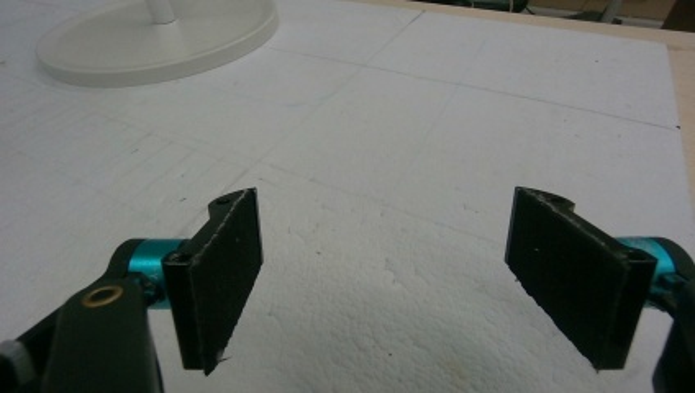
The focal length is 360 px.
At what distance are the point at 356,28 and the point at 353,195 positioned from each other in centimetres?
20.6

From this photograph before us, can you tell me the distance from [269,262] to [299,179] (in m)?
0.05

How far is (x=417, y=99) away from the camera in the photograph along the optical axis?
0.22 metres

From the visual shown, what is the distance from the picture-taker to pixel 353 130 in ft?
0.67

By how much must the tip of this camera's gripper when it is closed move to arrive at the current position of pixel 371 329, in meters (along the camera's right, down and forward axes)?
(0.000, 0.042, 0.016)

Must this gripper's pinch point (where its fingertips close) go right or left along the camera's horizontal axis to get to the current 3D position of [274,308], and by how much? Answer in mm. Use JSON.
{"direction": "left", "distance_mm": 36}

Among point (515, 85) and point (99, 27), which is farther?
point (99, 27)

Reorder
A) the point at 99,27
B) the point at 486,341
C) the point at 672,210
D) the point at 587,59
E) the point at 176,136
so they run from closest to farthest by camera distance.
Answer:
the point at 486,341 → the point at 672,210 → the point at 176,136 → the point at 587,59 → the point at 99,27

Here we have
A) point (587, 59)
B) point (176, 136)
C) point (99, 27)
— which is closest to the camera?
point (176, 136)

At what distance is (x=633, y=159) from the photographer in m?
0.18

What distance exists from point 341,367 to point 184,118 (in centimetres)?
17.7

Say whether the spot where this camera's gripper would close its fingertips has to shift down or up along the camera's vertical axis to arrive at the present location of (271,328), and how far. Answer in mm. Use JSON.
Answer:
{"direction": "down", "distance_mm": 41}

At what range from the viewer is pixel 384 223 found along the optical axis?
160mm

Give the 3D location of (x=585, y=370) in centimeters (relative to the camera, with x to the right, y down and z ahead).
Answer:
(7.9, 5.8, 11.7)

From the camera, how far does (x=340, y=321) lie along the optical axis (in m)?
0.13

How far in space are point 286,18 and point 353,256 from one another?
281mm

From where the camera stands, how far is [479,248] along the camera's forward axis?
15.0cm

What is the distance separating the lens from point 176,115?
22.5 cm

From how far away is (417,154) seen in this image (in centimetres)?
18.8

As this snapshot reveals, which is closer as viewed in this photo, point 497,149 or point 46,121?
point 497,149

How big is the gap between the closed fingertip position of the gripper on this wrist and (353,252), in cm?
4.2

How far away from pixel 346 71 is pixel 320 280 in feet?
0.56

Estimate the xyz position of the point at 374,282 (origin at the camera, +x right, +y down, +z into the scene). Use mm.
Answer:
(11, 34, 141)

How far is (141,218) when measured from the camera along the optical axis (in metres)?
0.16

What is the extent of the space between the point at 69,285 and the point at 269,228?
0.08 meters

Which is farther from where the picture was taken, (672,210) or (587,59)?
(587,59)

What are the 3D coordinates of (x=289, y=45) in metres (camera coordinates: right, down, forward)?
(-0.048, -0.127, 0.297)
